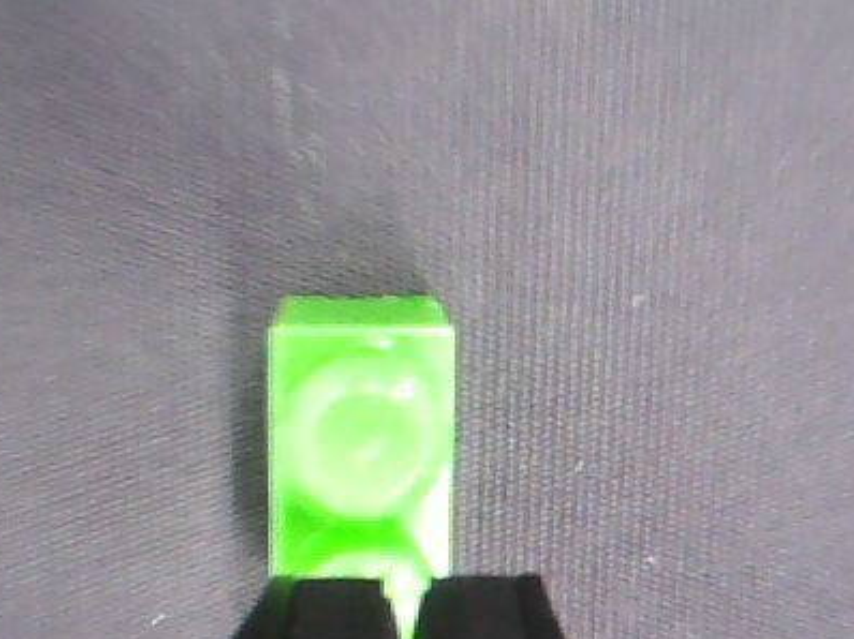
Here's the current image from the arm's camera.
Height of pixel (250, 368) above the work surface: 0 in.
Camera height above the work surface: 8 in.
